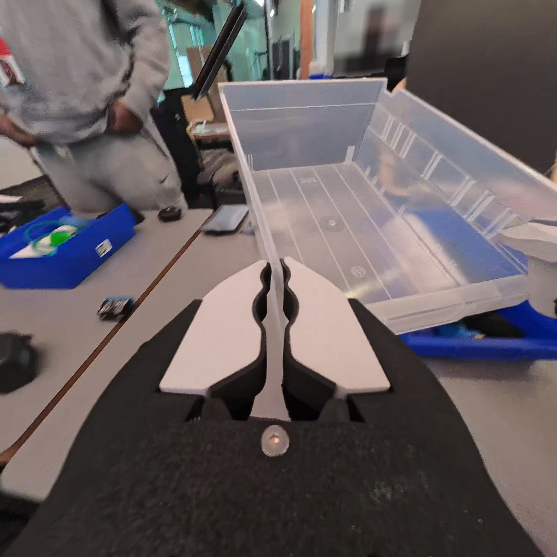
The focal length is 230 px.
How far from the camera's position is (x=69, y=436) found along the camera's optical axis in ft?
0.991

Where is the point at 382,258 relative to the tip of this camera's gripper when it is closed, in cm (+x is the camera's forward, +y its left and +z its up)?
(11.1, -11.5, 1.2)

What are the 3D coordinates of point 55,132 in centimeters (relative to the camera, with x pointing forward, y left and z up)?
(71.9, 68.5, 45.0)

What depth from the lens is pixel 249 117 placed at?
28.8 centimetres

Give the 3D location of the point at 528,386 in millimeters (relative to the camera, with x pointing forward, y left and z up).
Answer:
(303, -324, -140)

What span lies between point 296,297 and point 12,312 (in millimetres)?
726

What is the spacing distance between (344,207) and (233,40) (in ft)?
2.999

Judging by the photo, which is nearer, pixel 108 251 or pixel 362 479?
pixel 362 479

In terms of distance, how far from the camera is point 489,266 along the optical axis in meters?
0.209

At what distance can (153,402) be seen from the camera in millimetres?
60

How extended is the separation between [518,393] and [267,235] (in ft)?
1.282

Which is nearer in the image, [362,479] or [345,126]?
[362,479]

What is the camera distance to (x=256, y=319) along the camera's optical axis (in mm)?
86

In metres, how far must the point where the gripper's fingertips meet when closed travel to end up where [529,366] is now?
0.413

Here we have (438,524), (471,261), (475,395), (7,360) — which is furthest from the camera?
(7,360)

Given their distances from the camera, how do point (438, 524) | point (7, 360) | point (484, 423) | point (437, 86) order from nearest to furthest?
1. point (438, 524)
2. point (484, 423)
3. point (7, 360)
4. point (437, 86)

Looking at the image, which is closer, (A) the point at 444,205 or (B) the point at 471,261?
(B) the point at 471,261

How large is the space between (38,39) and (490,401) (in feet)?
4.022

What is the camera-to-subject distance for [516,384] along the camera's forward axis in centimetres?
30.6

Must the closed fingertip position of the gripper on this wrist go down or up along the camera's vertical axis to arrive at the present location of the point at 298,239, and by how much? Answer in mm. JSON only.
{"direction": "up", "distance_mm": 35}

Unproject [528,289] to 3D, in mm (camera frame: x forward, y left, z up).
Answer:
(172, -184, -8)

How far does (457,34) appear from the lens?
471mm

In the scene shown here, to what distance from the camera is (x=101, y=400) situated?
6.0 cm

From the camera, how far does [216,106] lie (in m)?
3.901

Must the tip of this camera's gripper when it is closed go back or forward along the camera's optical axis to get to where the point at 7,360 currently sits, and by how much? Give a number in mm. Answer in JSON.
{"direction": "forward", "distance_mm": 204}

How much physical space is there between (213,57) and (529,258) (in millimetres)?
1019

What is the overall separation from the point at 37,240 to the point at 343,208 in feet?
2.464
